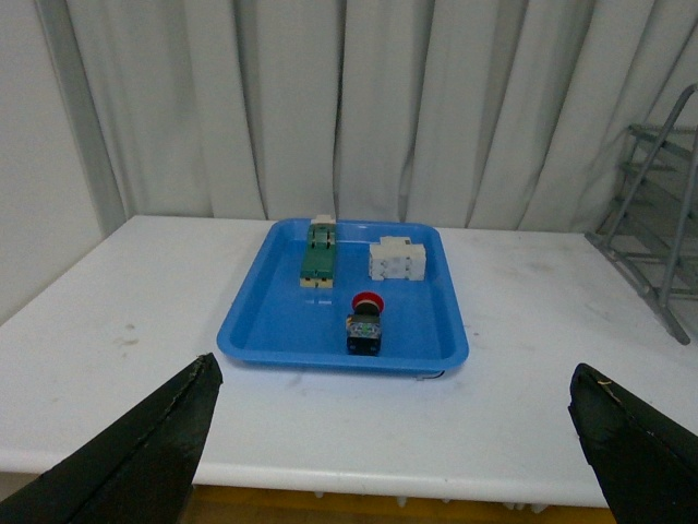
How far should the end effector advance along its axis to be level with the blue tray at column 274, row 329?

33.4 cm

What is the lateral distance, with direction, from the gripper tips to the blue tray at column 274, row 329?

9.6 cm left

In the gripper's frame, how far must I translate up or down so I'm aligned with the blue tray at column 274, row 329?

25.1 cm down

